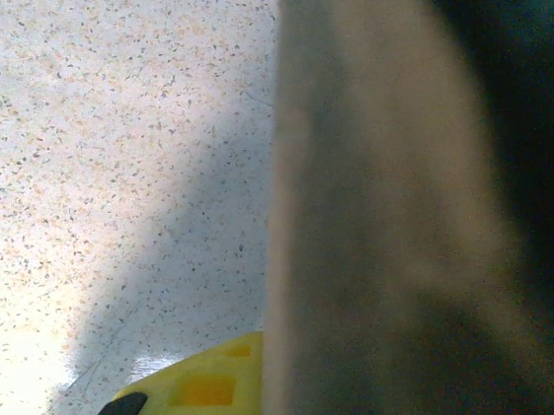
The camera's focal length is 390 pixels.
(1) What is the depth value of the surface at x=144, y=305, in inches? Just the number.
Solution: 11.8
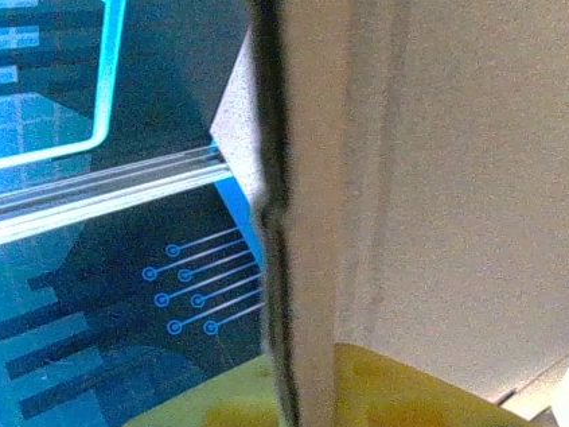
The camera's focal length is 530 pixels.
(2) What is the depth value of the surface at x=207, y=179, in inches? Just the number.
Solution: 29.4
